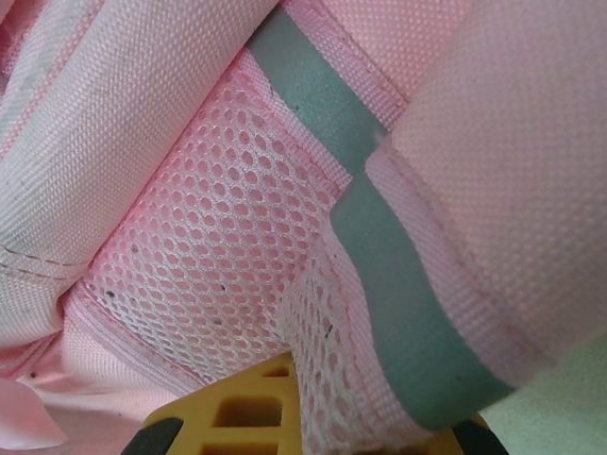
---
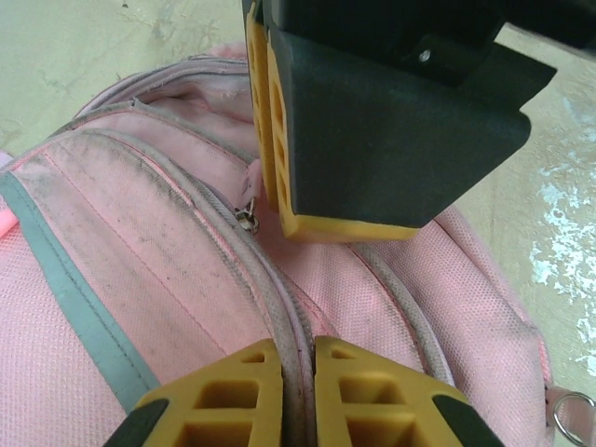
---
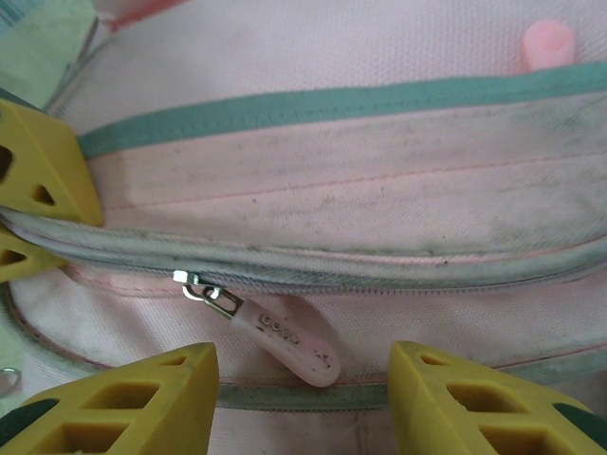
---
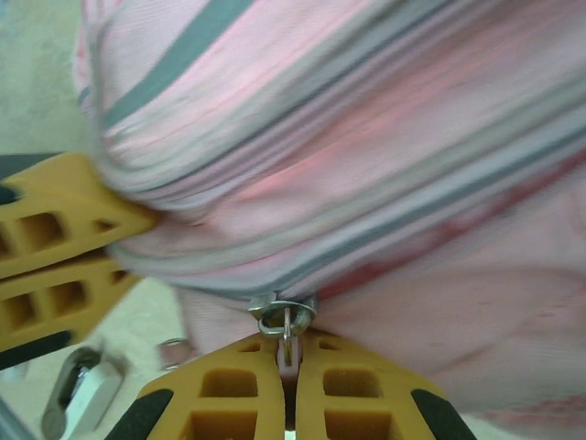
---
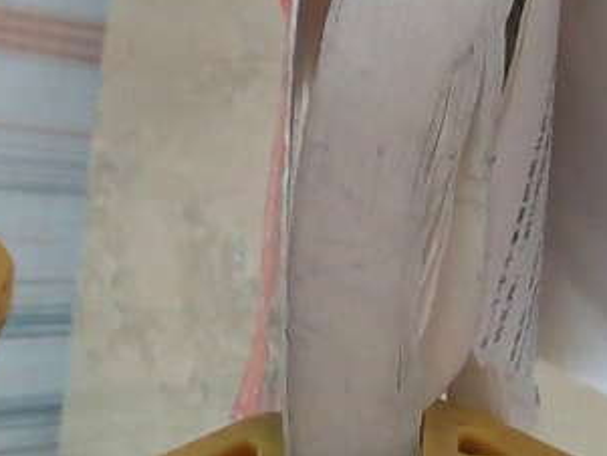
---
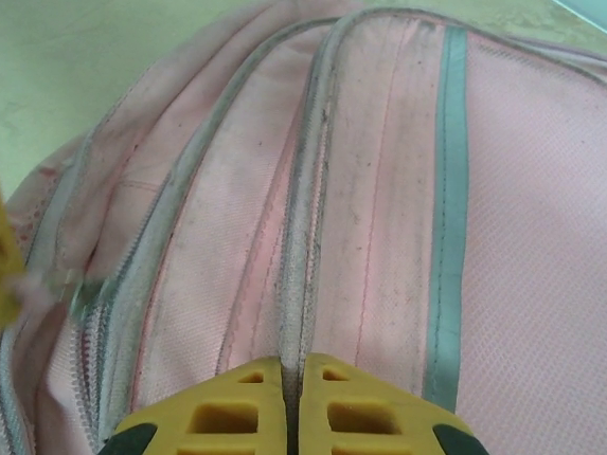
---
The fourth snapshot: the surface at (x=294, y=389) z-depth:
2.8 in
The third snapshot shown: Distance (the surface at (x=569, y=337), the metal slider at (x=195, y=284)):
3.9 in
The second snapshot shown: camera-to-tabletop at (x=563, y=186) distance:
7.1 in
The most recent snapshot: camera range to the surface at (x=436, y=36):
7.3 in
